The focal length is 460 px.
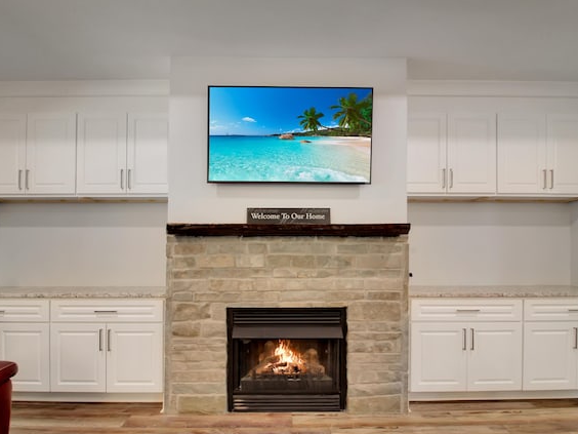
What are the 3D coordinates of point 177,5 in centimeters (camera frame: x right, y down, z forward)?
(-63, -119, 258)

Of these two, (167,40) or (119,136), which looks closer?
(167,40)

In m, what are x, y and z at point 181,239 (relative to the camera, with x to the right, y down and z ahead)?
(-0.76, 0.16, 3.26)

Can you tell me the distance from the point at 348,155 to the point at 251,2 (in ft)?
4.02

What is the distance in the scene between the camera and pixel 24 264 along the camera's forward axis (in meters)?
4.11

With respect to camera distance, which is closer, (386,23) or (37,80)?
(386,23)

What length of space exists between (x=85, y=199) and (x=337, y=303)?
2346 mm

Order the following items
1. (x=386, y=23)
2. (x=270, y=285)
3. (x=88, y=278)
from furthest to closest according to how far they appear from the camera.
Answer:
(x=88, y=278) > (x=270, y=285) > (x=386, y=23)

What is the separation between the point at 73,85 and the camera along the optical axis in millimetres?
3803

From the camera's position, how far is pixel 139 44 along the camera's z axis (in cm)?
309

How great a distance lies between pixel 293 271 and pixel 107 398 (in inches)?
69.6

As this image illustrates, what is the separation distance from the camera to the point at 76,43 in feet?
10.1

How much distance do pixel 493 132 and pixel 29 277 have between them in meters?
4.26

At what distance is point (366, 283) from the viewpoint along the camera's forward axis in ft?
10.8

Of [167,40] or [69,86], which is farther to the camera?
[69,86]

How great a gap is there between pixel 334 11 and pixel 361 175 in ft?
3.68

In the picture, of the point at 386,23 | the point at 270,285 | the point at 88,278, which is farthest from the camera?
the point at 88,278

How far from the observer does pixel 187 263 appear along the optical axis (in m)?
3.27

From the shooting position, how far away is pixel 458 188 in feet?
12.5

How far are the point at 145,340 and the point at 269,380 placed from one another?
3.24 ft

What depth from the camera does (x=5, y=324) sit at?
137 inches

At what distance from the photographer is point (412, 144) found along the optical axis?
3.82 m

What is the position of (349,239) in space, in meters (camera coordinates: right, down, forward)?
(0.44, 0.16, 3.29)
